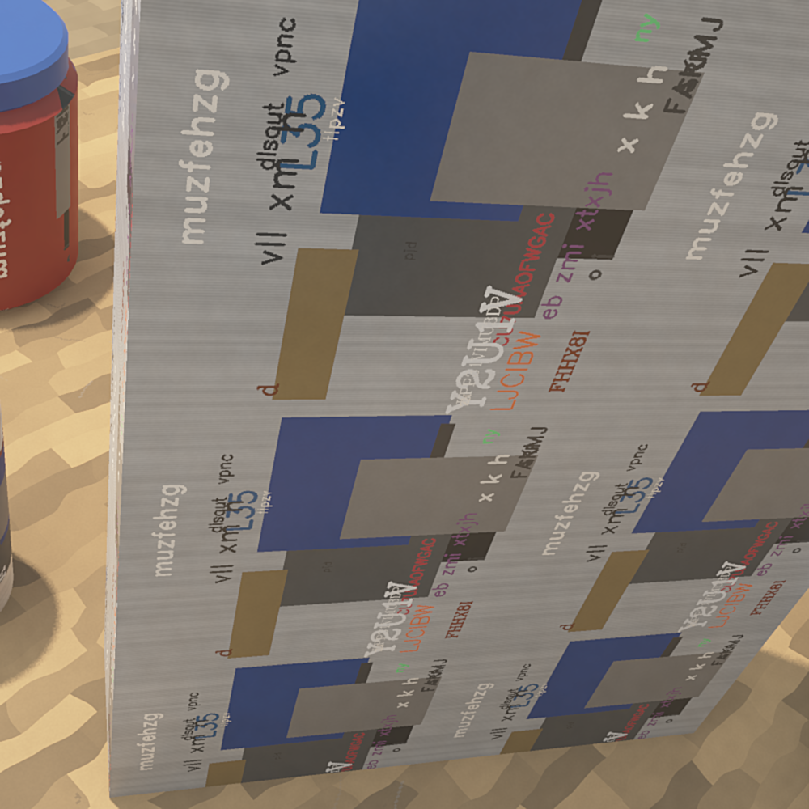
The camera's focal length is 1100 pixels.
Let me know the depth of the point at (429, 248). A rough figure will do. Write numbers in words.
twenty centimetres

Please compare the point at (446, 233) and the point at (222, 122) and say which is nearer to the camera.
the point at (222, 122)

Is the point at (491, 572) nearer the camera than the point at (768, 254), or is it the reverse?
the point at (768, 254)

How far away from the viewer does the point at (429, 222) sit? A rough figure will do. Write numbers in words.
nineteen centimetres

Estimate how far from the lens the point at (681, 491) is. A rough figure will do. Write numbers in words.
twenty-seven centimetres

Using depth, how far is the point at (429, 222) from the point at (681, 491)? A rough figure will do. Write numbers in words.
twelve centimetres

